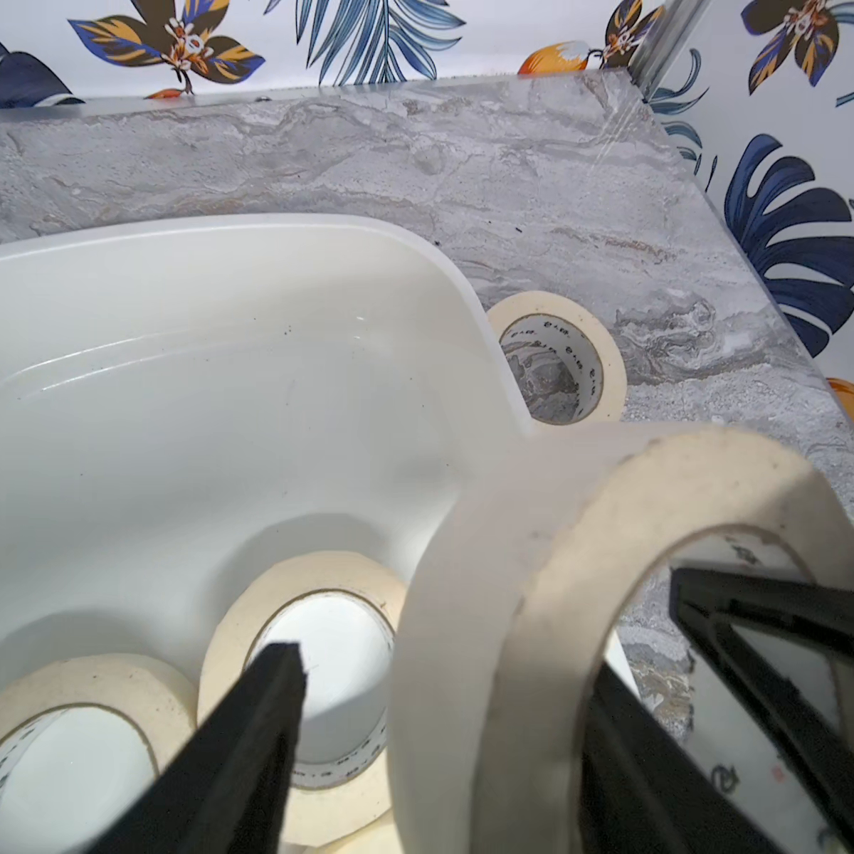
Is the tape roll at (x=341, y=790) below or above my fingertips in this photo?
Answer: below
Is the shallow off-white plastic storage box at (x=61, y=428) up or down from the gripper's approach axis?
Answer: down
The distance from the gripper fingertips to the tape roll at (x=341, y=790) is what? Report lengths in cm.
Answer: 17.7 cm
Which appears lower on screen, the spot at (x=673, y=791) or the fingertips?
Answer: the spot at (x=673, y=791)
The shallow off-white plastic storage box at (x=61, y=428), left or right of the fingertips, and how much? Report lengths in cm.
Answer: 21.9 cm to the left
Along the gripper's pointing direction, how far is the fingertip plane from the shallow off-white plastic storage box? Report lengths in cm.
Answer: 18.7 cm
